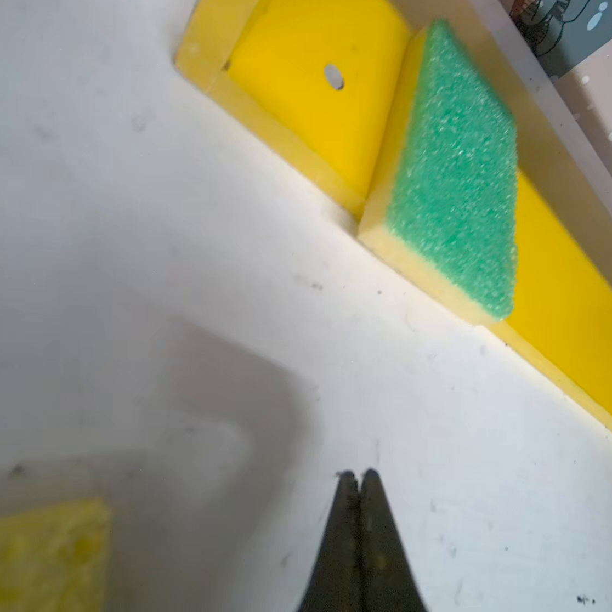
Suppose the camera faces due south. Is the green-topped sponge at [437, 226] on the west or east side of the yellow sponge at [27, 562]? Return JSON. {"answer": "west"}
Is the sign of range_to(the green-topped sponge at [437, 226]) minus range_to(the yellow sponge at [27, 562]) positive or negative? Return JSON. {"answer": "positive"}
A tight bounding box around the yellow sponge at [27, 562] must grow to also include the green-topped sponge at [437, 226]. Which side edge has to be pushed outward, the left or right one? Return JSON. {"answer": "right"}
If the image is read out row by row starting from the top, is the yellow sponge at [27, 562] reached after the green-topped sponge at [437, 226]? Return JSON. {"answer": "yes"}
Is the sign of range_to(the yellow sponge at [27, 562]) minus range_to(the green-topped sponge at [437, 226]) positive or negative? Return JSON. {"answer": "negative"}
